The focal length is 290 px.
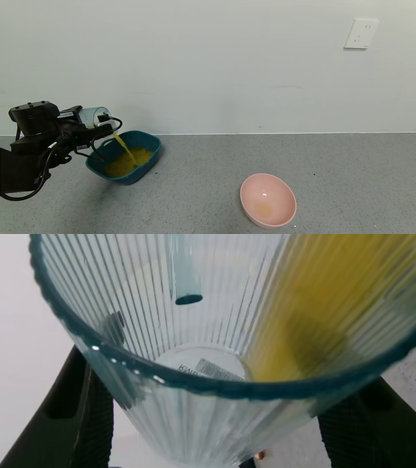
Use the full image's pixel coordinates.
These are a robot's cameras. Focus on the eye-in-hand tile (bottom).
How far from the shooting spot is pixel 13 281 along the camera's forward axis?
419mm

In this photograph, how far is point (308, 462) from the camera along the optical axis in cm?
59.6

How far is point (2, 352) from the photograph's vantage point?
19.35 inches

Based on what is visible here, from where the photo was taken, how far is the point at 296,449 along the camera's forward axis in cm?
64.3

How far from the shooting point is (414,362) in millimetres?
306

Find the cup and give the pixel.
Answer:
(200, 336)

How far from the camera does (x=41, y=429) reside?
0.068 meters
